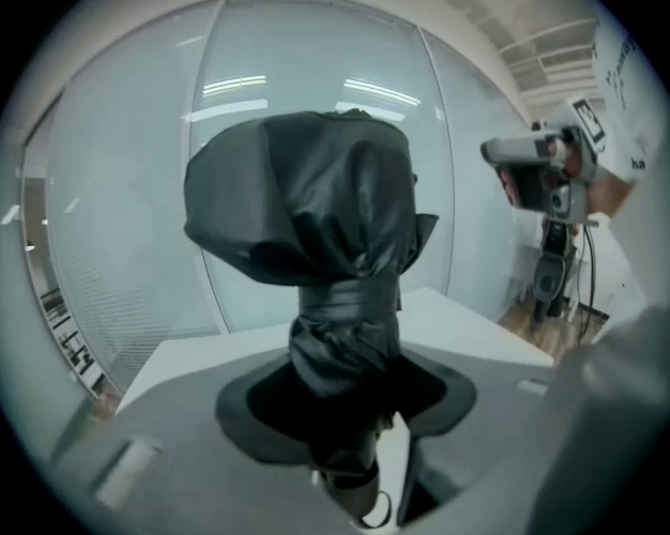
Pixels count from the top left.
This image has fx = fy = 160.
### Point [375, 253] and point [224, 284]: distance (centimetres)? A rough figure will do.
59 cm.

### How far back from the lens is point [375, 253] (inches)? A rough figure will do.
3 in.

